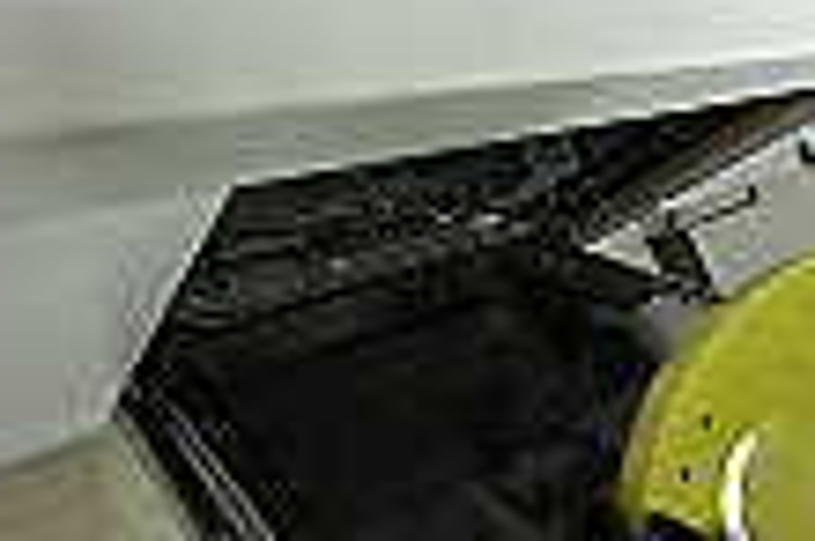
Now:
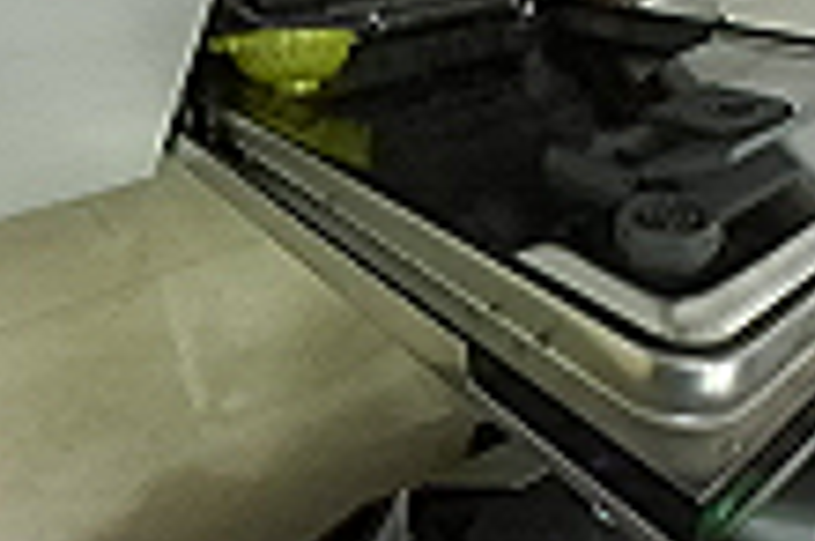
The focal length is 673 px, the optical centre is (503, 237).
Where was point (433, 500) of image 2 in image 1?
out of view
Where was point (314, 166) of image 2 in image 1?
[238, 498]
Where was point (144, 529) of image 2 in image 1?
out of view
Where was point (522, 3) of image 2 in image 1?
[481, 245]
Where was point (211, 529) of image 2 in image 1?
out of view
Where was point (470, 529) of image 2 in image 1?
out of view
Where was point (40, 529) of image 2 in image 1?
out of view
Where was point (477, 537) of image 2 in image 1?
out of view
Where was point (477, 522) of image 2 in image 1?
out of view
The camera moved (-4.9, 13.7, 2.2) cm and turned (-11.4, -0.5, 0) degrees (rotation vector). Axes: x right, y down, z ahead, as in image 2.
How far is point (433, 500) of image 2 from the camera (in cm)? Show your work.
In image 1: out of view, so can't triangulate
Depth by eye ≈ 76.7 cm
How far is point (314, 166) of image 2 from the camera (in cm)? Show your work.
In image 1: (238, 498)
Lens distortion: small
Without the rotation = (238, 498) rotated by (11.4, 0.5, 0) degrees = (259, 353)
Parallax in y = 353 − 166 = 187 px
Pixels from centre = 353 − 237 = 116 px
Depth = (focal length × move down − pixels from centre × move ahead) / parallax = (673 × 13.7 − 116 × 2.2) / 187 = (9220.1 − 255.2) / 187 = 8964.9 / 187 = 47.9 cm
